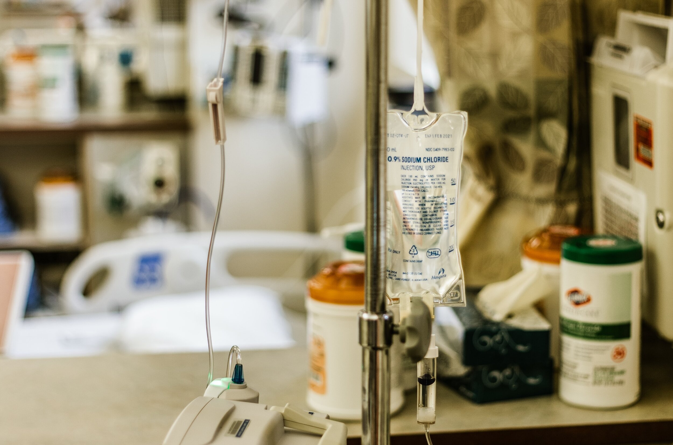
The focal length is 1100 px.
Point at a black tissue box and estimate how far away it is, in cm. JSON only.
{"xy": [493, 336], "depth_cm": 122.2}
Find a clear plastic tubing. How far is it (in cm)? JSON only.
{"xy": [427, 385], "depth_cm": 98.7}
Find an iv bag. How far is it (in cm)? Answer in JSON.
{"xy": [424, 205], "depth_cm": 100.4}
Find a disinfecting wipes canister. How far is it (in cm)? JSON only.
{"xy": [600, 321], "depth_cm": 118.1}
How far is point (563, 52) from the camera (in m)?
1.412
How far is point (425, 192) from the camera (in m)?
1.006
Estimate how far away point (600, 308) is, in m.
1.179
